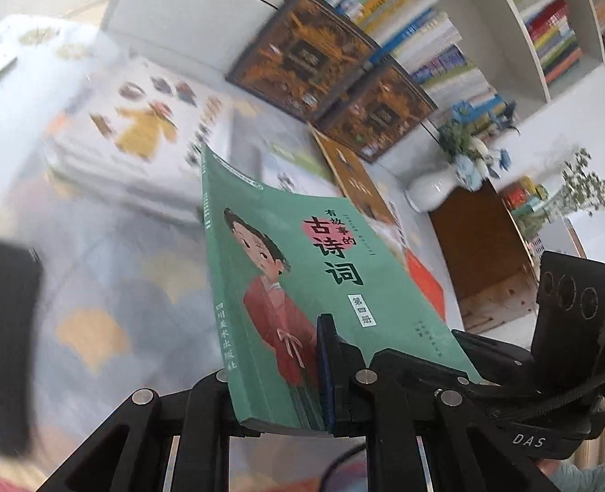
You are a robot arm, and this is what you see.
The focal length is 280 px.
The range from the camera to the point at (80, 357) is fourteen centimetres.
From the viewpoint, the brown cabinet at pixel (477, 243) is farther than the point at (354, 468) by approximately forty-two centimetres.
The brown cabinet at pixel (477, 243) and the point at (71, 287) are eighty-three centimetres apart.
